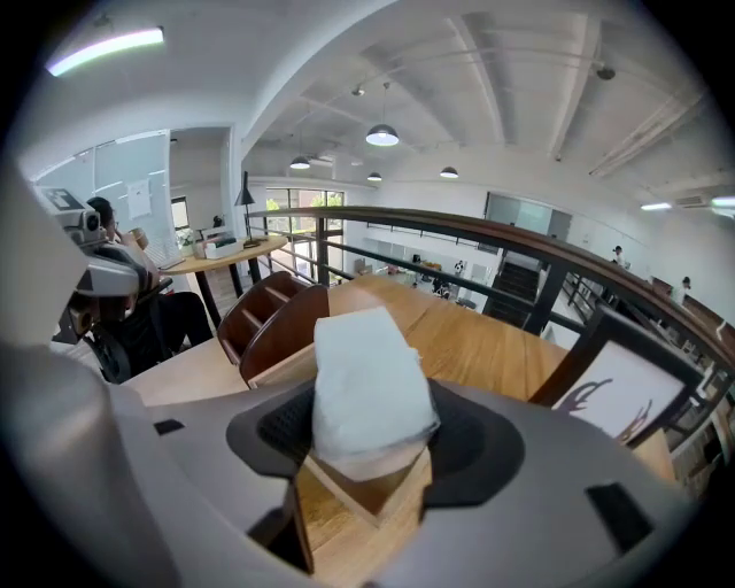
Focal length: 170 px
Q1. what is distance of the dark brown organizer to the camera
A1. Depth: 0.25 m.

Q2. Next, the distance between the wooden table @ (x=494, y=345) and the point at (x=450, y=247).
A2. 6.33 m

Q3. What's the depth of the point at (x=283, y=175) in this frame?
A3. Around 4.49 m.

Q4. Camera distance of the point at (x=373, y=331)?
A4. It's roughly 0.11 m from the lens.

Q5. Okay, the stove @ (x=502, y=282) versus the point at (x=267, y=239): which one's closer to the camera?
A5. I can't answer that: there isn't a stove in the photo.

